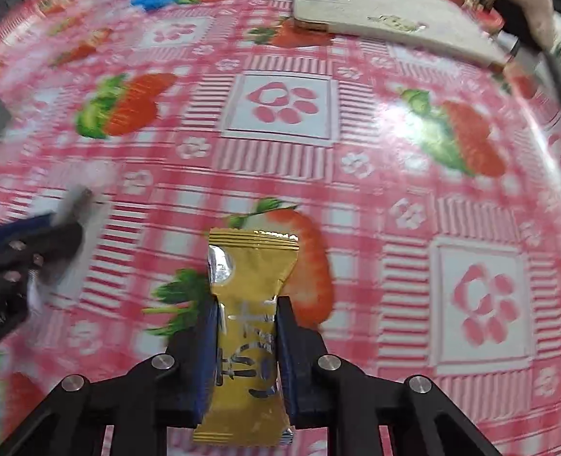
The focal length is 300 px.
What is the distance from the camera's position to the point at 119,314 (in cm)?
12.7

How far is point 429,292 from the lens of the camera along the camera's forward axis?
0.13 m

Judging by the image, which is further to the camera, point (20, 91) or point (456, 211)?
point (20, 91)

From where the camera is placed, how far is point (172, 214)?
0.15 meters

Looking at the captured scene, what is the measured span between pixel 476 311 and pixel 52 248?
0.21 m

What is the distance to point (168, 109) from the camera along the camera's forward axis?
0.619ft

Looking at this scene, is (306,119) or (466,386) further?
(306,119)

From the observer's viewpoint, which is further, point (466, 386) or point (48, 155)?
point (48, 155)

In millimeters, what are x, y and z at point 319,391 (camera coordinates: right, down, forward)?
(11, 44, 71)

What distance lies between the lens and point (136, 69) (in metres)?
0.22

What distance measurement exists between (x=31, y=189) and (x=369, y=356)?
9.48 inches

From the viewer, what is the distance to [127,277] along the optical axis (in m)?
0.14

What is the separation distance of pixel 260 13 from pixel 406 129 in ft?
0.69

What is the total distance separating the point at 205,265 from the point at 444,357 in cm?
12.5

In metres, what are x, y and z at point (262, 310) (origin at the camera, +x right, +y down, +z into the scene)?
(-0.007, 0.031, 0.111)

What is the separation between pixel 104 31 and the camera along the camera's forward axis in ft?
0.89

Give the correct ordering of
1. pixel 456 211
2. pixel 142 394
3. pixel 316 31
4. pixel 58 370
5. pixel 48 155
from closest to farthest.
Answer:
pixel 142 394
pixel 58 370
pixel 456 211
pixel 48 155
pixel 316 31

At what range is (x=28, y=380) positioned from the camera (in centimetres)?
10.5

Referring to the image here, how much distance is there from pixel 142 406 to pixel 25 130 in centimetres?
27.9

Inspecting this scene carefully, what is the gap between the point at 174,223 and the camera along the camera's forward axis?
149mm

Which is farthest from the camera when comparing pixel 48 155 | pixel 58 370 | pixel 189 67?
pixel 189 67

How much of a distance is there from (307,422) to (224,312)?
55 millimetres

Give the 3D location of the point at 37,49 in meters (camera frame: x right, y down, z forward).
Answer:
(-0.369, -0.287, 0.285)
